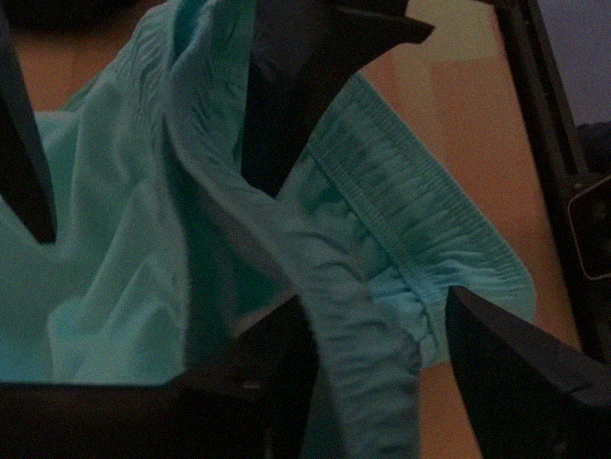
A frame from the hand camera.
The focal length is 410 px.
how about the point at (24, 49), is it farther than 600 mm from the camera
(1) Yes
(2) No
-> (2) No
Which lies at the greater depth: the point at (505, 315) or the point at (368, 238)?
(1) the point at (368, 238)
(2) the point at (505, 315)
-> (1) the point at (368, 238)
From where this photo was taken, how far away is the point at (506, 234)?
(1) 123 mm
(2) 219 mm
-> (2) 219 mm
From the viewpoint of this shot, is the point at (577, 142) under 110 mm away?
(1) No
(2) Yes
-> (1) No
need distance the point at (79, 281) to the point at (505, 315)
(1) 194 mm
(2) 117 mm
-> (1) 194 mm
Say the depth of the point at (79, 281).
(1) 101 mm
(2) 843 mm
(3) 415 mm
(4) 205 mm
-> (4) 205 mm
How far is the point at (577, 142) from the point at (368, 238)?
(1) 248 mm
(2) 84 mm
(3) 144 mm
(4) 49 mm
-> (3) 144 mm
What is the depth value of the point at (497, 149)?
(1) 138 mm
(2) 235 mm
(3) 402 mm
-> (2) 235 mm
